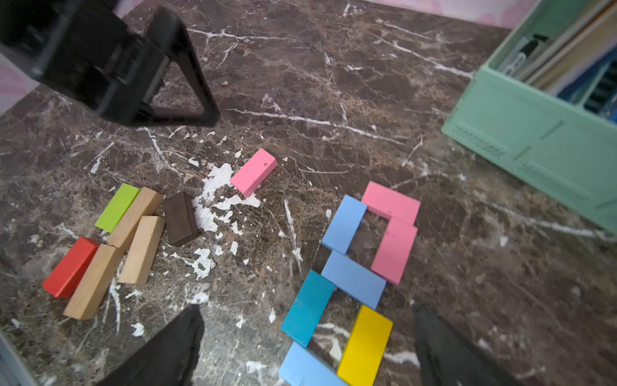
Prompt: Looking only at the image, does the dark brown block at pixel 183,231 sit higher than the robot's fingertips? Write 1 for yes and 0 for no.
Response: 1.

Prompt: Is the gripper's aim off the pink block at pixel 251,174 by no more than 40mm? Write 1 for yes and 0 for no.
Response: 0

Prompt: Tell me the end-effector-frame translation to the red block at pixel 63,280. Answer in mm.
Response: Using the gripper's own axes, the move from the fingertips to the red block at pixel 63,280 is 287mm left, 110mm down and 119mm forward.

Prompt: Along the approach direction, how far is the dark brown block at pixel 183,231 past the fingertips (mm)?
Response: About 151mm.

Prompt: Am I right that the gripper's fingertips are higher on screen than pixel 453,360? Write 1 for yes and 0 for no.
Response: 1.

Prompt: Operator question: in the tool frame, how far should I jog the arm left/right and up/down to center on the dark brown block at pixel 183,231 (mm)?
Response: It's 150mm left and 67mm down in the gripper's frame.

